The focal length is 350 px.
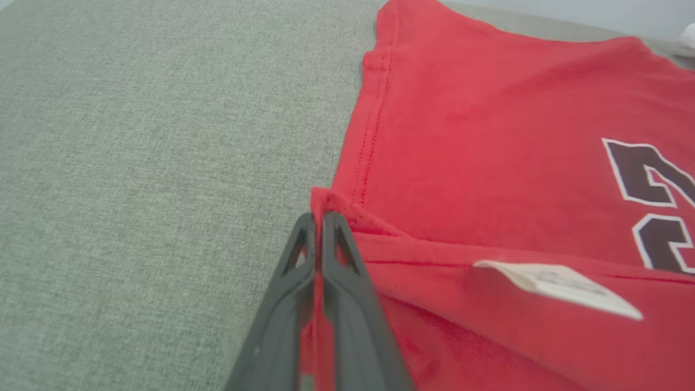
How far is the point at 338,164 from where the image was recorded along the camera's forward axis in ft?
0.568

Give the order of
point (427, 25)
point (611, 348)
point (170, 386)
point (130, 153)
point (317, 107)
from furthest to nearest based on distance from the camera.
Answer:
point (427, 25) > point (317, 107) > point (130, 153) > point (611, 348) > point (170, 386)

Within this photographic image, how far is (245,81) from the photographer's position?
0.203 meters

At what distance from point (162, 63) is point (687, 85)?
35.9cm

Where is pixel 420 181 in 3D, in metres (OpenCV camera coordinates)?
(0.036, -0.007, 0.175)

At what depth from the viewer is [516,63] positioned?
24.1 centimetres

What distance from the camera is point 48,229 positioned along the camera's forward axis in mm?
138

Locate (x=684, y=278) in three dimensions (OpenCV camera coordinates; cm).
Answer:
(15.2, 3.7, 15.8)

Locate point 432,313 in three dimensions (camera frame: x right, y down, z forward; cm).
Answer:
(3.4, 4.7, 13.6)

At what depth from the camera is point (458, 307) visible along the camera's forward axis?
13.3 cm

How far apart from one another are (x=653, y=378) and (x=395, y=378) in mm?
139

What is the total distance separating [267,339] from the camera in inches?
2.53

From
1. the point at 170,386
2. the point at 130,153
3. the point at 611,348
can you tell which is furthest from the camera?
the point at 130,153

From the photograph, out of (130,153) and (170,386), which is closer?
(170,386)

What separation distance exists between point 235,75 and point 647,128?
25.3 centimetres

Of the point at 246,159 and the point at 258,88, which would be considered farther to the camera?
the point at 258,88

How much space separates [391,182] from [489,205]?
0.049m

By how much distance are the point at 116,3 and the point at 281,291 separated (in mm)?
297

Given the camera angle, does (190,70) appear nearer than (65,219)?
No

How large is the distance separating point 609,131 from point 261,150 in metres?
0.204

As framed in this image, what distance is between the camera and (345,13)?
0.263 meters

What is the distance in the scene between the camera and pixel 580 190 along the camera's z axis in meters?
0.185

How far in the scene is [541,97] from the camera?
0.737 ft
